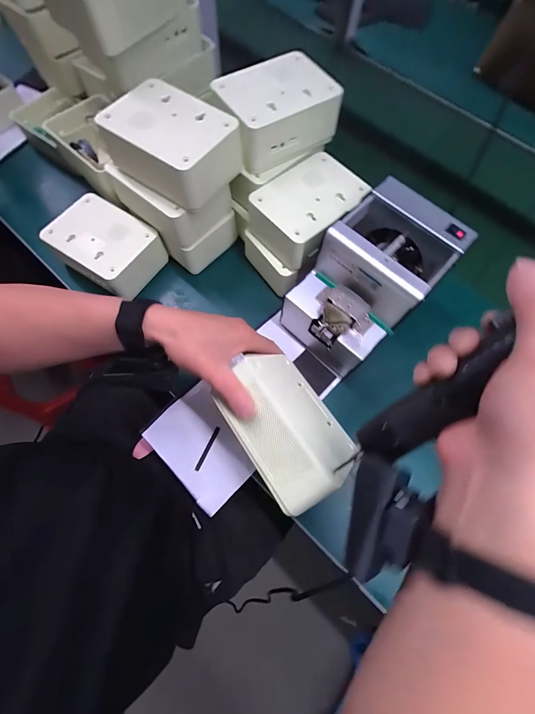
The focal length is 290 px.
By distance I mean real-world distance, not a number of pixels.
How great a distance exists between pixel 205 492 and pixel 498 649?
0.288 metres

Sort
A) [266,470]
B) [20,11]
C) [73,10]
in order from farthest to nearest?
1. [20,11]
2. [73,10]
3. [266,470]

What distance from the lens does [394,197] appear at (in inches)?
13.13

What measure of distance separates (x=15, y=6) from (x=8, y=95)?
0.151 metres

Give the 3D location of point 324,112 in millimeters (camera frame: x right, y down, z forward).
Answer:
(70, -302, 354)

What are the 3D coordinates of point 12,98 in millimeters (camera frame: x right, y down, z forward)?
(-467, -473, 525)

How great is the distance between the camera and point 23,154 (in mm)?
534

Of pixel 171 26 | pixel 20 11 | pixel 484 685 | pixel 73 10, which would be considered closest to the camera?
pixel 484 685

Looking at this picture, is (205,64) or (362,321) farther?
(205,64)

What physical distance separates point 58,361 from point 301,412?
0.261 m

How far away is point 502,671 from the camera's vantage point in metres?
0.132

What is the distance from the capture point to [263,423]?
249 millimetres

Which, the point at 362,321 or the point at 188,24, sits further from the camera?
the point at 188,24

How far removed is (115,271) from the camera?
0.388 m

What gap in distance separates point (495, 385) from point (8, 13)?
81.8cm

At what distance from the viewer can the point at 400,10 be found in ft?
2.872

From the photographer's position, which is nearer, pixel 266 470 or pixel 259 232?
pixel 266 470

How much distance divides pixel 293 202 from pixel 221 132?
11.1cm

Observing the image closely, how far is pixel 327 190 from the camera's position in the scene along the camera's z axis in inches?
14.67

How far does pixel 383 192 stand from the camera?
1.086 ft

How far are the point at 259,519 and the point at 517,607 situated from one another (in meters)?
0.417

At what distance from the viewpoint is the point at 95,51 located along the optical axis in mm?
374

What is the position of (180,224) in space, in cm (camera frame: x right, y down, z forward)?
(-11.0, -16.7, 36.0)
